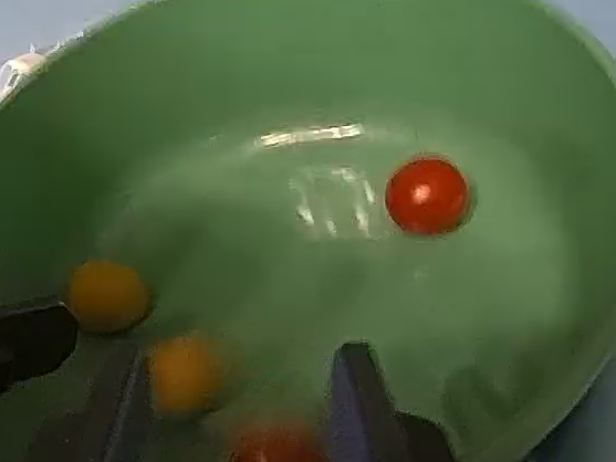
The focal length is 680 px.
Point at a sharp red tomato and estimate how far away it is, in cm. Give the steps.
Location: (424, 196)
Edges: (385, 196), (470, 196)
Apparent span = 470 - 385 = 85 px
Real span ≈ 3.0 cm
Depth = focal length · real span / apparent span = 680 · 3.0 / 85 = 24.0 cm
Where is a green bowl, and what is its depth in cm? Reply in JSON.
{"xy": [576, 91], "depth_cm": 17.6}
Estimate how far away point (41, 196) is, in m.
0.24
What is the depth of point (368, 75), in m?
0.25
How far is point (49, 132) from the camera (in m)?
0.24
